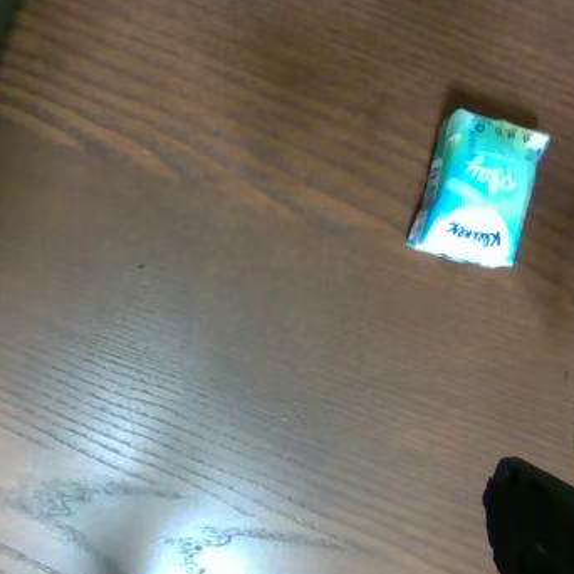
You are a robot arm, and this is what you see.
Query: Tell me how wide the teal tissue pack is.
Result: Around 5.1 centimeters across.
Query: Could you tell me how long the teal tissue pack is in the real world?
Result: About 7.5 centimeters.
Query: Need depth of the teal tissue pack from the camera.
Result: Depth: 28.2 centimeters.
